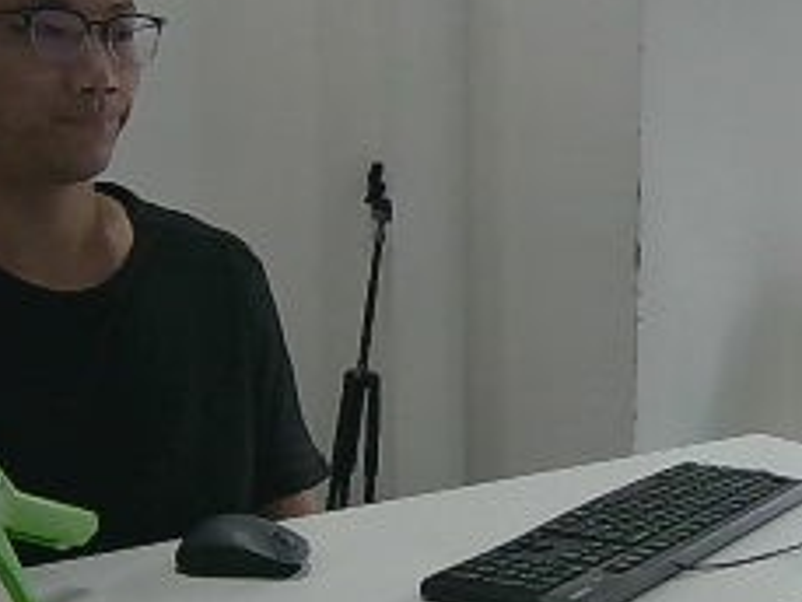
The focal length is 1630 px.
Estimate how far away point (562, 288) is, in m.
2.550
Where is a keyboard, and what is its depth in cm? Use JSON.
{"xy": [569, 572], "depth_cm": 124.9}
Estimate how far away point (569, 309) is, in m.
2.543
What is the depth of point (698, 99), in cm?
246.3
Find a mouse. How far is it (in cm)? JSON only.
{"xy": [225, 547], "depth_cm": 129.0}
